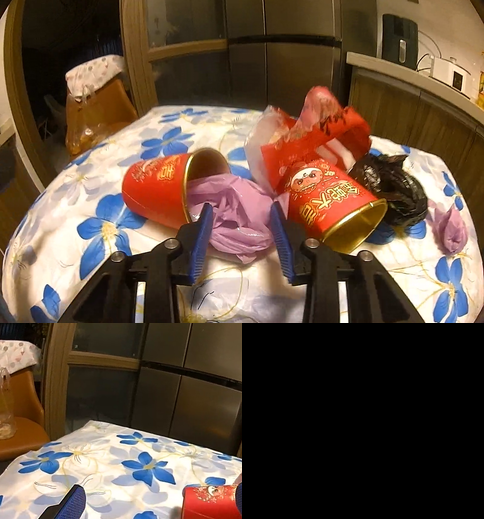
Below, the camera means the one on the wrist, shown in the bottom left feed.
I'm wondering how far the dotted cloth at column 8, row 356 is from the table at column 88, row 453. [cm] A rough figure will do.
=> 95
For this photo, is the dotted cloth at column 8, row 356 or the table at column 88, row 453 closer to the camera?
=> table
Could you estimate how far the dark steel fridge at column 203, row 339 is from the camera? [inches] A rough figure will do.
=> 33
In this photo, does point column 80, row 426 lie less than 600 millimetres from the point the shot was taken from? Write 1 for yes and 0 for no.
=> 0
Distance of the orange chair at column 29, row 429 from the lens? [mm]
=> 883
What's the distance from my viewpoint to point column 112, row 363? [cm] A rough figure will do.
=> 116
